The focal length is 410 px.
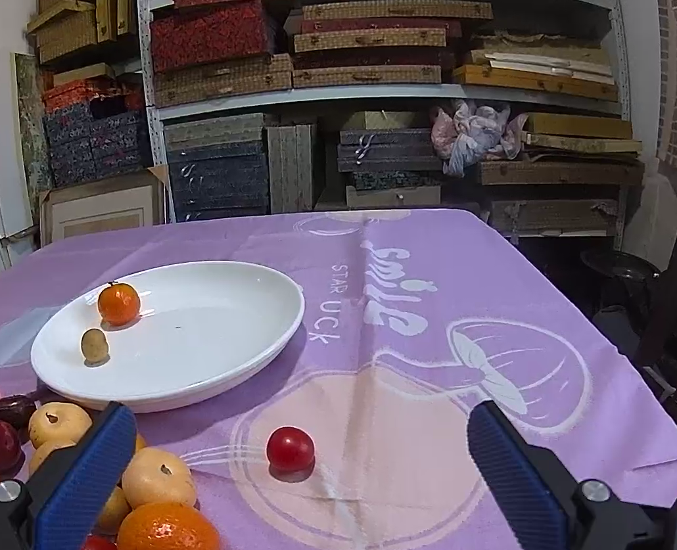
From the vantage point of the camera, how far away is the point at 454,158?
129.2 cm

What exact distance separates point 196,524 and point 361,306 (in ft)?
0.919

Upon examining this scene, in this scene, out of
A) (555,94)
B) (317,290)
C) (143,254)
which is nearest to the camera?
(317,290)

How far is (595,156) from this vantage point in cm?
125.5

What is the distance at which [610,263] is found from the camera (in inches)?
50.23

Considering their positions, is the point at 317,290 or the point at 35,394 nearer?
the point at 35,394

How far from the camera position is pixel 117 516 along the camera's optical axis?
6.21 inches

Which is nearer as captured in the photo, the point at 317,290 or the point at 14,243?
the point at 317,290

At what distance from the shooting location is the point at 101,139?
1.444m

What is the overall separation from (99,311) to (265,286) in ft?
0.581

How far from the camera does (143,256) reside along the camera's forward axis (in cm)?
60.5

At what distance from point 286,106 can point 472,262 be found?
1.209 m

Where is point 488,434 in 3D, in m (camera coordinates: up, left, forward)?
(-0.041, -0.040, 0.094)

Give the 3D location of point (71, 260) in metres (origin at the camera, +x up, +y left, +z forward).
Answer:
(0.032, 0.491, 0.631)

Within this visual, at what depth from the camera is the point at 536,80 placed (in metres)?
1.211

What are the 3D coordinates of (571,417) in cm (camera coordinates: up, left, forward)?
(-9.7, -16.7, 23.8)

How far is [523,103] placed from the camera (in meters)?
1.353

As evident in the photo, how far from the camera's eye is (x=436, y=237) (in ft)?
2.056

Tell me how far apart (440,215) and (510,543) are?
0.648 metres

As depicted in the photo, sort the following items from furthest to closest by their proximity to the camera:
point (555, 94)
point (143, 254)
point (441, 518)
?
1. point (555, 94)
2. point (143, 254)
3. point (441, 518)

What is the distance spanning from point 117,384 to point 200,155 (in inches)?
52.12

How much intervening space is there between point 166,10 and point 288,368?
1557 millimetres

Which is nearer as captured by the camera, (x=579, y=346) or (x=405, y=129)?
(x=579, y=346)
